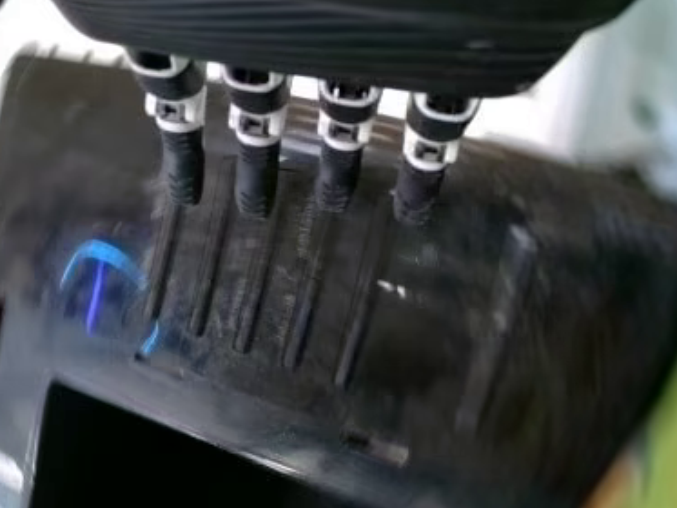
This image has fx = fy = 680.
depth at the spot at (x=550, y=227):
0.206m
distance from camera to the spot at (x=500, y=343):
0.207m
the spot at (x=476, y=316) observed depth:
0.208m
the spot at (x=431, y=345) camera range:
0.210m
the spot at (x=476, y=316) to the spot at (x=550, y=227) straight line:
0.036m
